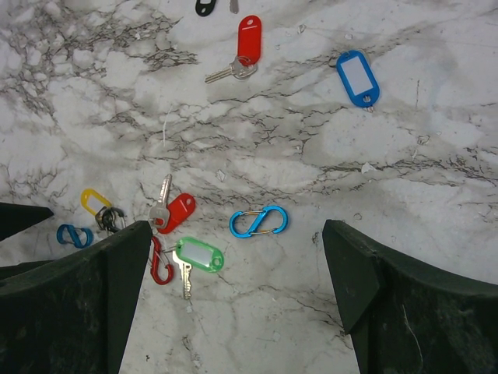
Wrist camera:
Would a person facing the camera see the green tag at [198, 254] to the right of the blue tag at [358, 78]?
Yes
If you cropped inward from the right edge of this photo, which would be cut off first, the blue tag at [358, 78] or the key at [240, 68]?
The blue tag
